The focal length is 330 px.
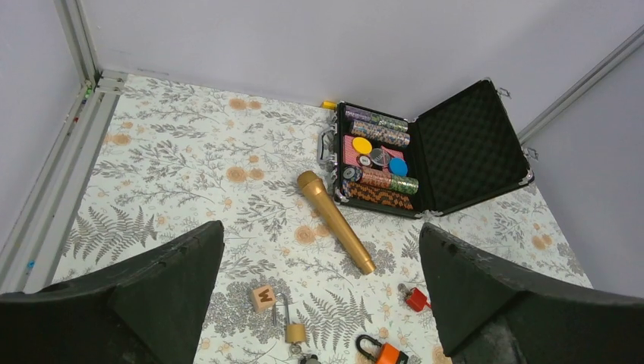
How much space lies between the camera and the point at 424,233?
13.8 centimetres

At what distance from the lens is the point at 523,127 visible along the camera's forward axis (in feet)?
3.335

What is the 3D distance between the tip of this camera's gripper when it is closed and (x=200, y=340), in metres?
0.423

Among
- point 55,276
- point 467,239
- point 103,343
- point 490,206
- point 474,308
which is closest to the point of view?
point 103,343

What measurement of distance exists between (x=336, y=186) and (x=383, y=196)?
10.6cm

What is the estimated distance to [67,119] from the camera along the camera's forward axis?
2.070 ft

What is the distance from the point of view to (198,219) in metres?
0.574

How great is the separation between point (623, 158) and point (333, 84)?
0.732 metres

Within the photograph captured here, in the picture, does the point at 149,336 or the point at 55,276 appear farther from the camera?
the point at 55,276

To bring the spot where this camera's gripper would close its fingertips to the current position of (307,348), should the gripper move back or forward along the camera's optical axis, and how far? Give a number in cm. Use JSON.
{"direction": "forward", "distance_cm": 36.2}

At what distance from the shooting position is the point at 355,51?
0.736m

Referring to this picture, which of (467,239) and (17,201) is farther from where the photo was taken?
(467,239)

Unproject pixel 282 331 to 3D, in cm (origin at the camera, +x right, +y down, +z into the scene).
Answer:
(-6.5, 23.0, 51.4)

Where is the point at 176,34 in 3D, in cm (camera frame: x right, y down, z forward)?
(-30.0, -30.9, 66.1)

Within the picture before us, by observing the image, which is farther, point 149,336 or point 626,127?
point 626,127

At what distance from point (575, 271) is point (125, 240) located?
0.990 metres

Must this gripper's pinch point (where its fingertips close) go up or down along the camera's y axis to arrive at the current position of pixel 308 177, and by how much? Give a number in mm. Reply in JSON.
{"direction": "up", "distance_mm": 35}

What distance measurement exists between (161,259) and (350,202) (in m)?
0.583

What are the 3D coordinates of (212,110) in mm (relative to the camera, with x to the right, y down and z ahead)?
(-248, -168, 727)

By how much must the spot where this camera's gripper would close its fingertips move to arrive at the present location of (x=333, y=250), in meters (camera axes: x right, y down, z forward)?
(0.020, 0.106, 0.475)

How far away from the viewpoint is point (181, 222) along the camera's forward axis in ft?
1.843

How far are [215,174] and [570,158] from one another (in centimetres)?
94.4

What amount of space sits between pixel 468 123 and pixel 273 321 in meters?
0.594

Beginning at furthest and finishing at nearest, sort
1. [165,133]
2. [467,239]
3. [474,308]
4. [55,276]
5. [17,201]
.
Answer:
[467,239]
[165,133]
[17,201]
[55,276]
[474,308]

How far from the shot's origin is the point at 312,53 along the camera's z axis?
72.7 cm

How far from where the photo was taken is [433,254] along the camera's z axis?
0.127 metres

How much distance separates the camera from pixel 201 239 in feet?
0.397
